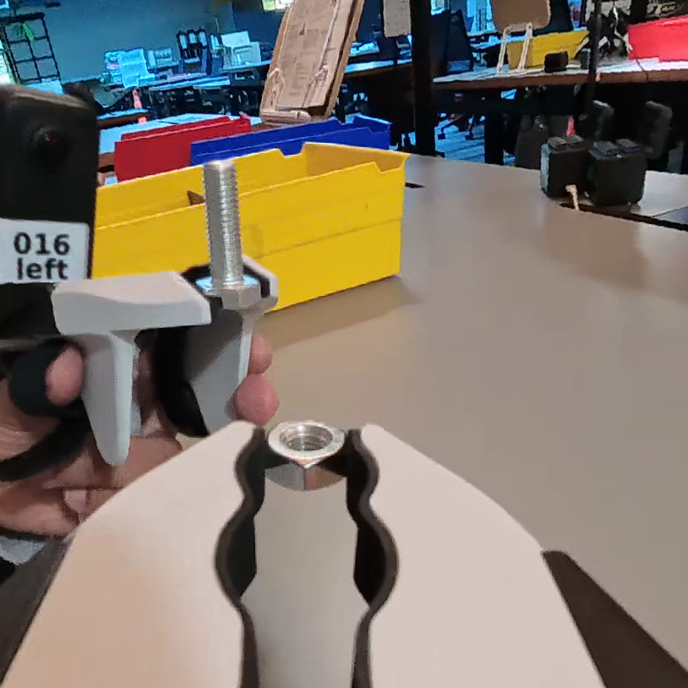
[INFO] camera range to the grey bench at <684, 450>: 0.342 meters.
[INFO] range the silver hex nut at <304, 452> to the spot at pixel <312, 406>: 0.302 meters.
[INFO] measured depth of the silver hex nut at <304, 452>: 0.134 meters.
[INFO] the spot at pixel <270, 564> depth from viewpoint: 0.291 meters.
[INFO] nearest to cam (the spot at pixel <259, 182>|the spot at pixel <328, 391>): The spot at pixel <328, 391>.
